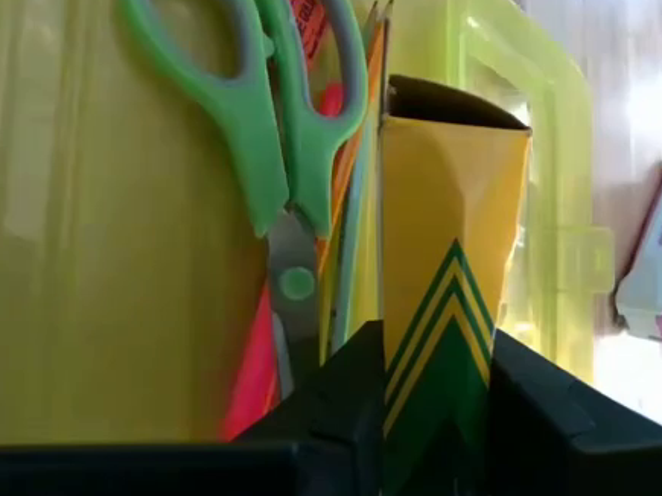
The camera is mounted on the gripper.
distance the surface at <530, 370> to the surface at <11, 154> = 13.5 centimetres.
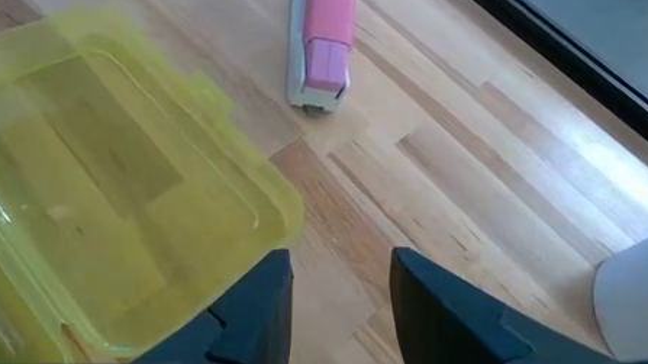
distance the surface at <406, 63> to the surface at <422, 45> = 2.8 centimetres.
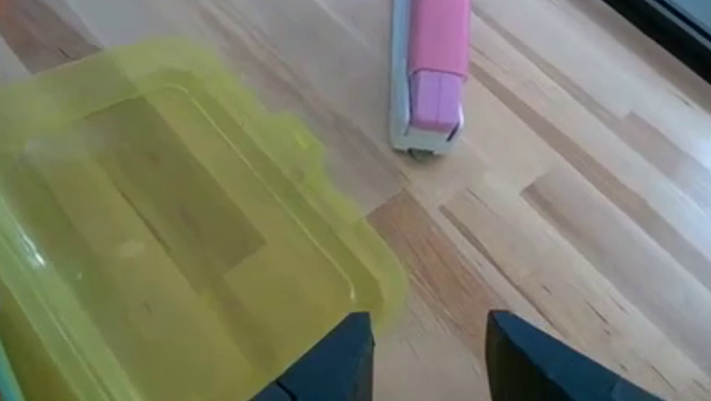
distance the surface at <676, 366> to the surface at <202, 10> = 36.8 centimetres.
